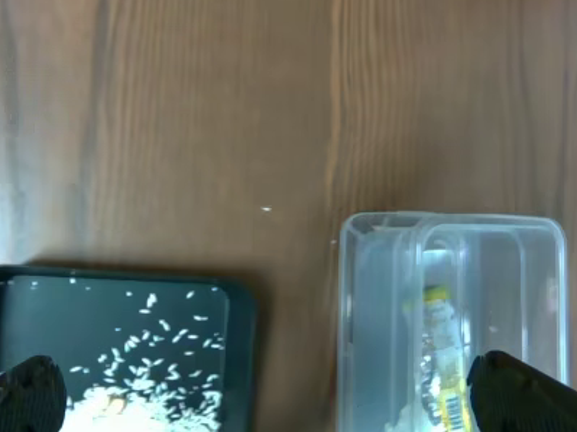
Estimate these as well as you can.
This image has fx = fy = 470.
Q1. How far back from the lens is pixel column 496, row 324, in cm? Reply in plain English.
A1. 40.9 centimetres, roughly.

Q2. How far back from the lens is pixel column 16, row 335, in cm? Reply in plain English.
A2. 31.6 centimetres, roughly.

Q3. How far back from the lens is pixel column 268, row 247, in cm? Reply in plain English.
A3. 38.5 centimetres, roughly.

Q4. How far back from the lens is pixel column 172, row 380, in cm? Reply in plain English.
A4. 35.3 centimetres, roughly.

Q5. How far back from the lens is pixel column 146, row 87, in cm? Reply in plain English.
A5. 35.3 centimetres, roughly.

